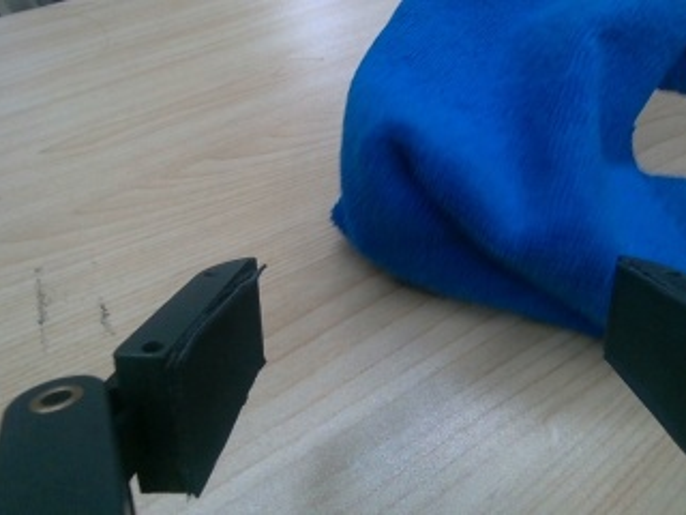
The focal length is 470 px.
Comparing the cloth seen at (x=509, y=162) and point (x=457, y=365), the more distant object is point (x=457, y=365).
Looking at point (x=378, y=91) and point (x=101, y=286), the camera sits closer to point (x=378, y=91).
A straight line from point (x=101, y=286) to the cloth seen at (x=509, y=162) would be 6.2 inches long.
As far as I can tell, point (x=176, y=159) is 9.1 inches from the camera.
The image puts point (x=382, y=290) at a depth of 6.8 inches.
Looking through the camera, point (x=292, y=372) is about 6.2 inches away.
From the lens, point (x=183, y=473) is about 2.8 inches away.
